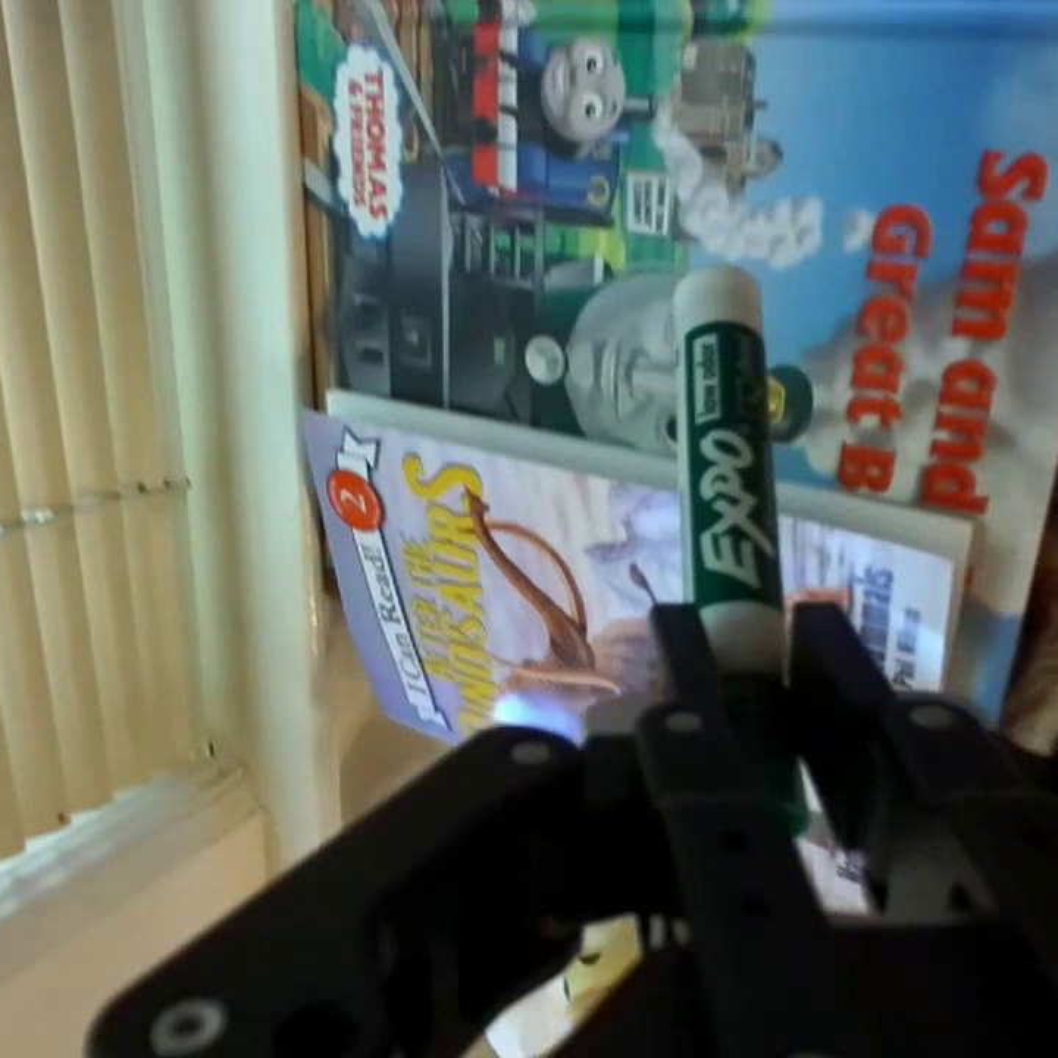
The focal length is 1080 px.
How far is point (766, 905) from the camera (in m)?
0.09
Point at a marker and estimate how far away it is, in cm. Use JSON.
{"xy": [732, 534], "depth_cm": 17.2}
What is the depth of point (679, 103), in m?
0.28
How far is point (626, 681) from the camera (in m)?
0.35
